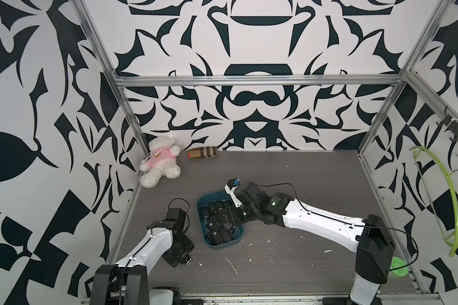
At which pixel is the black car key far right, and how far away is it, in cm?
(220, 219), 70.8 cm
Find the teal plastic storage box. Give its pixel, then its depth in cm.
(205, 198), 96.7 cm
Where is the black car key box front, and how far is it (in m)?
(212, 237), 0.891 m
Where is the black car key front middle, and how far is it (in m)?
(206, 213), 0.962 m
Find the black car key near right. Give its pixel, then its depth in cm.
(213, 226), 93.6 cm
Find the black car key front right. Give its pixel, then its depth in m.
(226, 234), 0.907 m
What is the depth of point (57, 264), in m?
0.684
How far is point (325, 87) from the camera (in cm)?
99.1
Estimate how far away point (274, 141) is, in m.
1.204
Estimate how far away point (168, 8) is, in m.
0.753
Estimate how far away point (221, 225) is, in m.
0.731
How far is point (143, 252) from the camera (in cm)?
50.3
